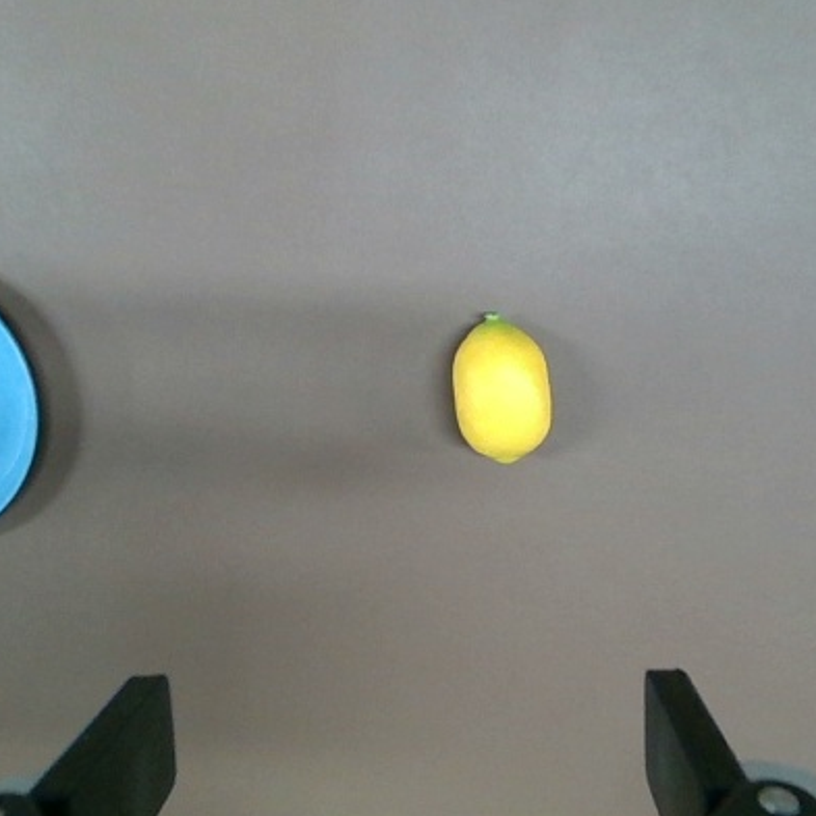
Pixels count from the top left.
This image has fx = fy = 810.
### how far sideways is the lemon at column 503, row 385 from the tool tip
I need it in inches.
It's 1.4in to the right.

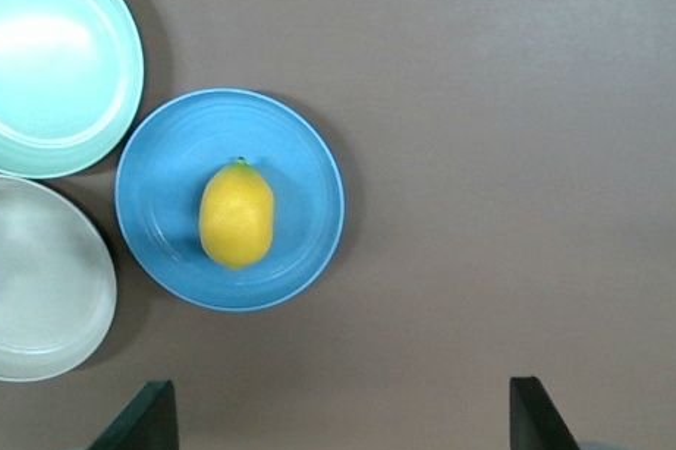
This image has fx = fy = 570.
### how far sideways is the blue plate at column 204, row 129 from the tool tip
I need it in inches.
It's 5.5in to the left.

